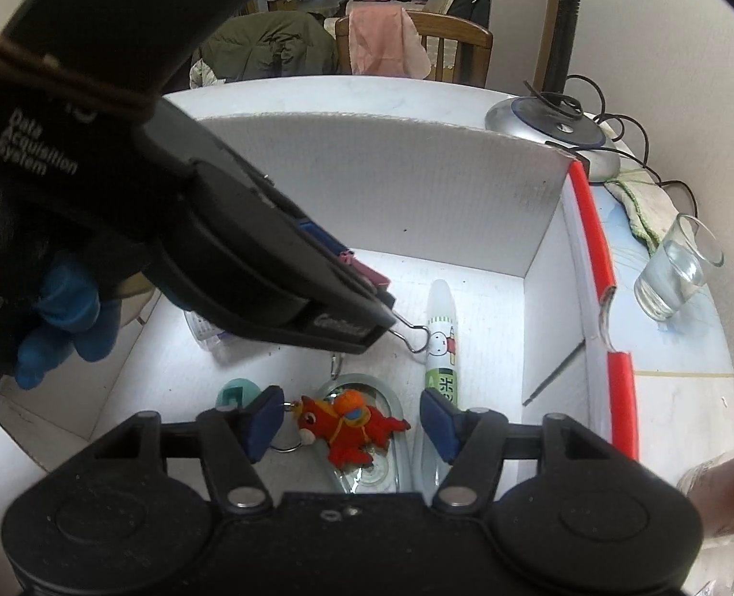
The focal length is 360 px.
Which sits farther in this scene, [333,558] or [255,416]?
[255,416]

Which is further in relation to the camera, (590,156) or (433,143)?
(590,156)

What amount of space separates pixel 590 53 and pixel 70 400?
1.01 metres

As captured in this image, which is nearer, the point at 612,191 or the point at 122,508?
the point at 122,508

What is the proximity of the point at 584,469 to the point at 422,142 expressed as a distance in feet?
0.61

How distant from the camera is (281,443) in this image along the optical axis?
0.620ft

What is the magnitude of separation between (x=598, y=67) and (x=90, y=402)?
0.96 meters

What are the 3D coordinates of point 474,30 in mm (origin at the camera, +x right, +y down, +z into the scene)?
(308, -755, 767)

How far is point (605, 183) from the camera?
13.06 inches

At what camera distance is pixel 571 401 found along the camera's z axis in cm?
13.5

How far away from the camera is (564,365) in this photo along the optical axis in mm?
152

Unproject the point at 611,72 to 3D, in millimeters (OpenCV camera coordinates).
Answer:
(497, -460, 487)

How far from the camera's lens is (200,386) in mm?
211

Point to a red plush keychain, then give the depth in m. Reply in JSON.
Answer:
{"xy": [349, 426], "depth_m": 0.165}

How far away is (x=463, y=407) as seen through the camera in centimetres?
20.2

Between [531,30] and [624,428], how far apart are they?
2.12 m

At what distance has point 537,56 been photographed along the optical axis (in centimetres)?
149.1

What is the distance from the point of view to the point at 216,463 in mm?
64
